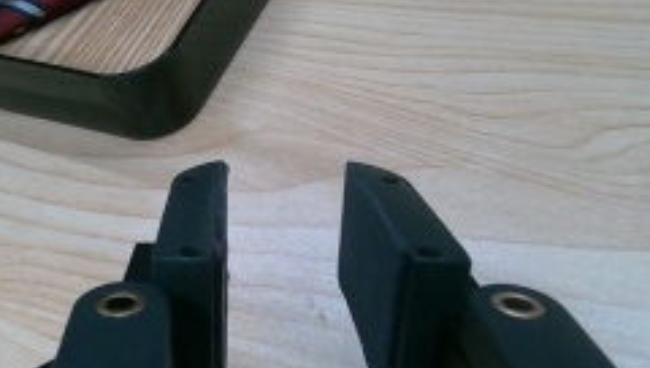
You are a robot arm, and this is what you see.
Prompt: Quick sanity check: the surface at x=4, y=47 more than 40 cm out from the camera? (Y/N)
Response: N

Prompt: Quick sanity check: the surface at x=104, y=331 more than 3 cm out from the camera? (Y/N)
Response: Y

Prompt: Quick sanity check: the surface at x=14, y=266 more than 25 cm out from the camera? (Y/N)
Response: N

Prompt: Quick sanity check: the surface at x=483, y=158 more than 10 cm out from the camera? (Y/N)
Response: Y

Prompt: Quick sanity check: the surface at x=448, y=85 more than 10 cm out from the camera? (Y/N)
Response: Y

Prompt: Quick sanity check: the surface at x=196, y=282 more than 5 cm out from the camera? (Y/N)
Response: Y

